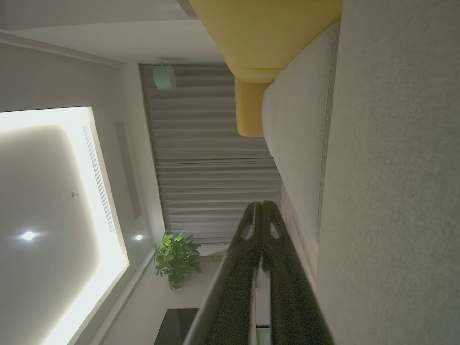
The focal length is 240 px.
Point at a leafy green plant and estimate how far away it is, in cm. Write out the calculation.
Pixel: (176, 258)
Opposite edges: (175, 234), (178, 288)
Span in pixels = sqrt((178 - 175)^2 + (288 - 234)^2) = 54 px
Physical span: about 77.2 cm
Depth = focal length * physical span / span in pixels = 240 * 77.2 / 54 = 343.1 cm
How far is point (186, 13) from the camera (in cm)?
145.7
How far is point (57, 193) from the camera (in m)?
2.397
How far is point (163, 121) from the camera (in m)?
3.633
